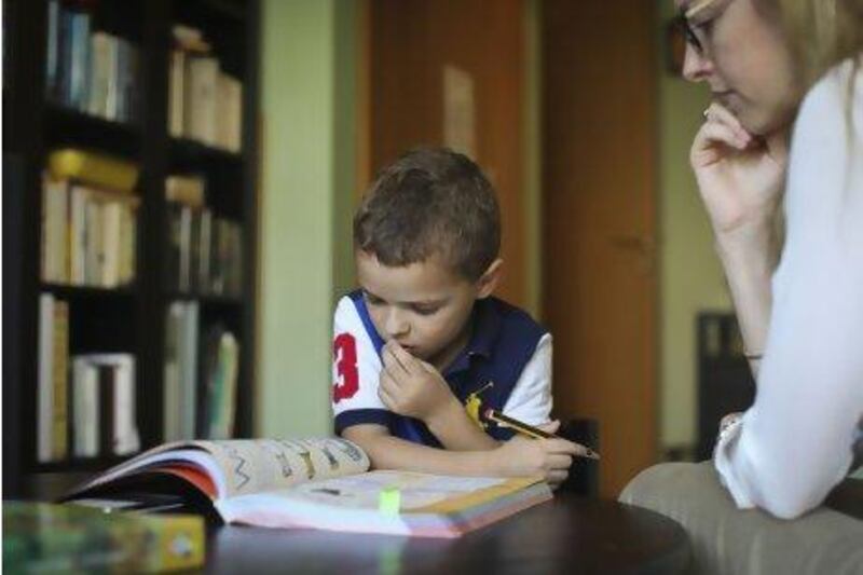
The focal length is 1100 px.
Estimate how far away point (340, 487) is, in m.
0.836
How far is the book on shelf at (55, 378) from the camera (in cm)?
245.1
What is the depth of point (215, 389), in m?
2.982
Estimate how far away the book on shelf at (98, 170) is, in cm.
258.6
